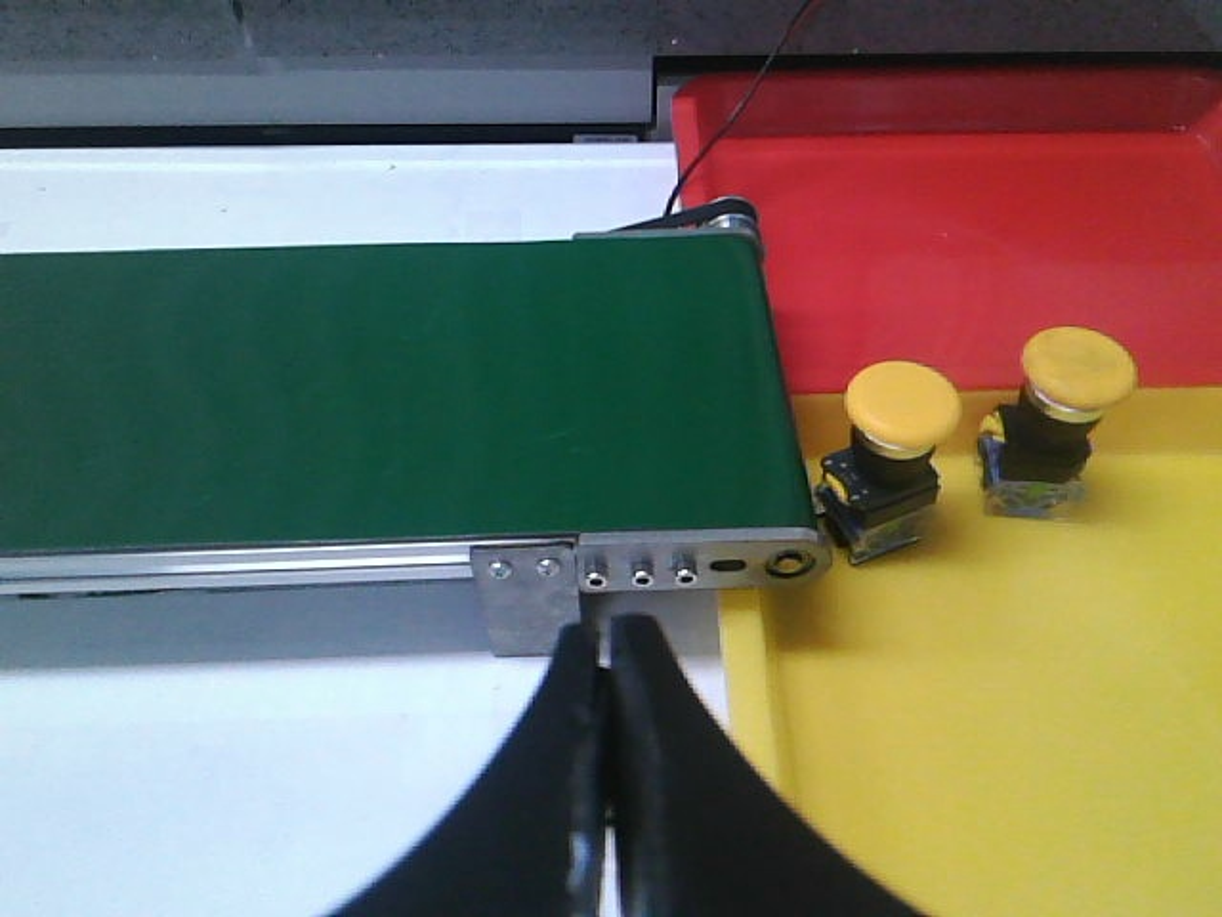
(1) Which way, up or down in the image, would the yellow button at (902,402) have to slide to end up at the red tray at (951,211)?
Solution: Up
(2) Is the 19 millimetres finger gap too small to fit the yellow button at (902,402)? True or false?
Solution: True
(3) Right or left: which way would the red tray at (951,211) need to move to be horizontally centred in the frame?
Solution: Left
(4) As seen in the frame, should the yellow tray at (986,705) be carried up or down to reach the yellow button at (902,402)?
Solution: Up
(5) Which way should someone move the yellow tray at (986,705) so it appears centred left-to-right in the photo, with the camera unchanged?
Solution: Left
